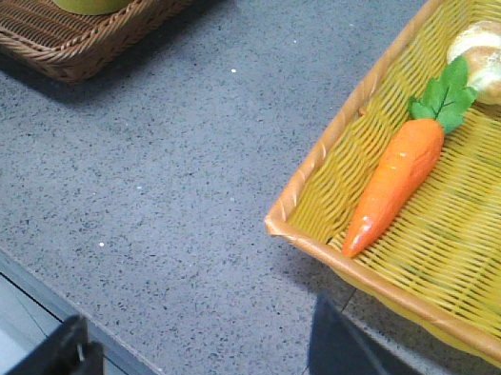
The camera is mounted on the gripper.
1. To bring the toy carrot within the gripper's grasp, should the gripper travel toward the camera image's right side?
yes
2. Would the toy carrot be left of centre in a horizontally flipped copy of this image?
yes
